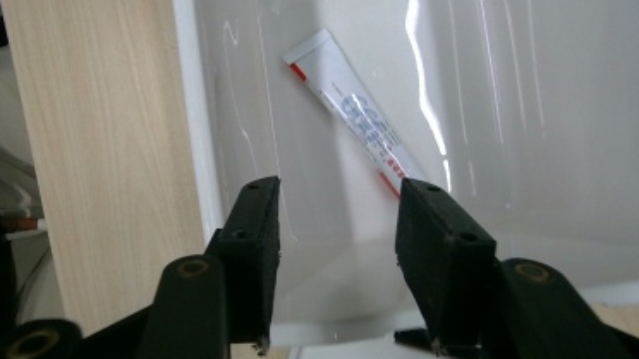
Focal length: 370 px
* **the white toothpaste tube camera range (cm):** 24.5
